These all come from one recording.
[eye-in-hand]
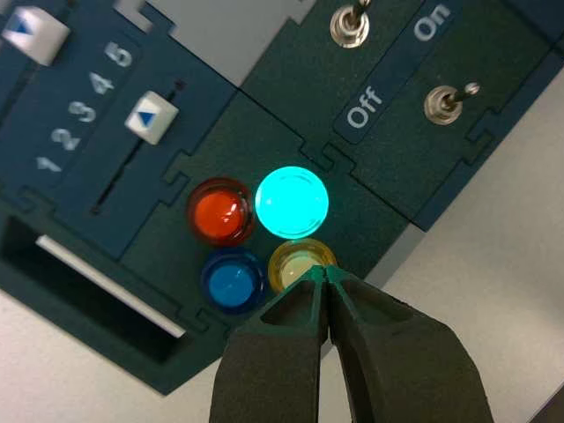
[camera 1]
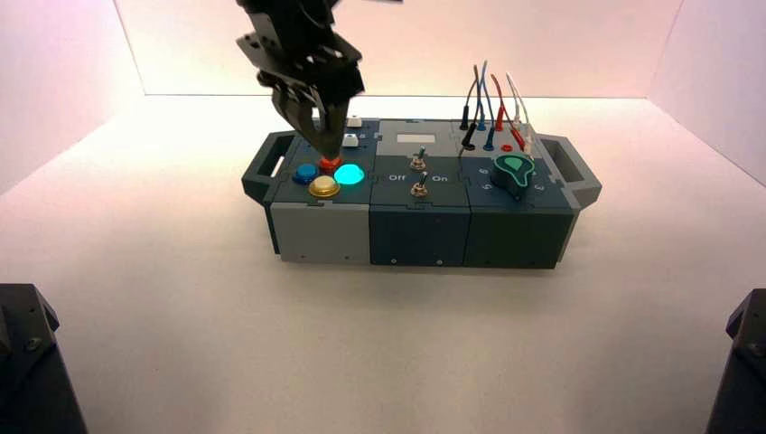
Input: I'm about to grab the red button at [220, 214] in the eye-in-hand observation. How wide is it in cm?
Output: 2.9 cm.
